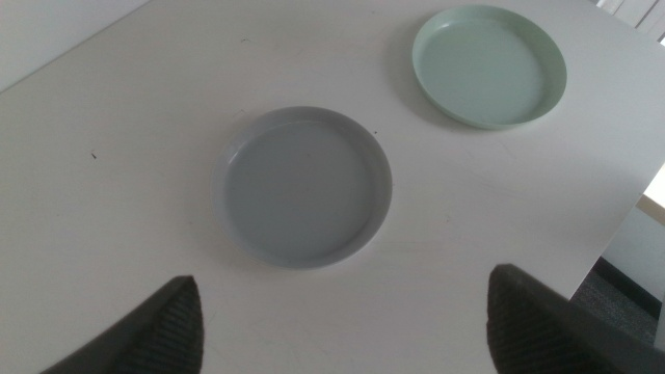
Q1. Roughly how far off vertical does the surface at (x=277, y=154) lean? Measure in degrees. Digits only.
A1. 89

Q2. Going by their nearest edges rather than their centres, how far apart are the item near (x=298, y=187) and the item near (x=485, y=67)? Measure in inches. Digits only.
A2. 4

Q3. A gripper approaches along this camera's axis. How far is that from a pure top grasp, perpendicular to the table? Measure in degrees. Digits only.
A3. 30

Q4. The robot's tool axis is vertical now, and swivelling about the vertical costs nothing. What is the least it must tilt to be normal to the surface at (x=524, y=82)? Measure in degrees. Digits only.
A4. 1

